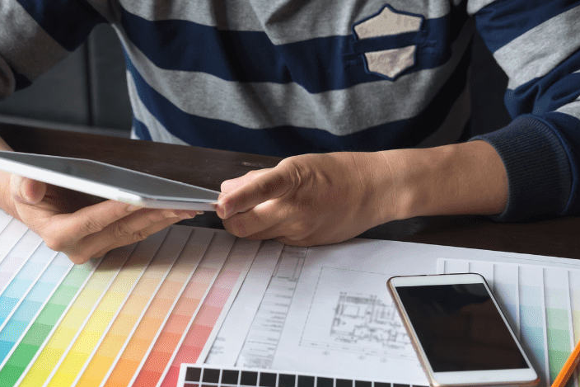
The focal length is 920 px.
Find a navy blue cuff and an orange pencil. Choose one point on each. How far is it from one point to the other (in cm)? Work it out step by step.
Navy blue cuff: pixel (531, 168), depth ≈ 68.8 cm
Orange pencil: pixel (568, 369), depth ≈ 52.8 cm
Difference in the image plane ≈ 13.8 cm
Depth difference = 68.8 - 52.8 = 16.0 cm
Straight-line distance = sqrt(difference in the image plane^2 + depth difference^2) = sqrt(13.8^2 + 16.0^2) = 21.1 cm
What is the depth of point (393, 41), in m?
0.855
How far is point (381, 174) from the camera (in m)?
0.676
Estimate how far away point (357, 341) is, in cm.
56.1
